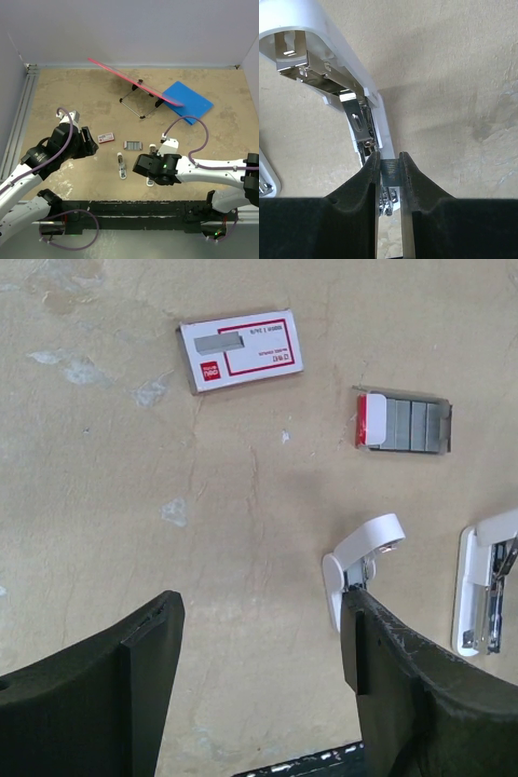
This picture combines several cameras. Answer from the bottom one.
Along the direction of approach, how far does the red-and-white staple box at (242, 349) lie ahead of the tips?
17.3 cm.
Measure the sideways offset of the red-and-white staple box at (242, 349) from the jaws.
I'd say 2.1 cm to the left.
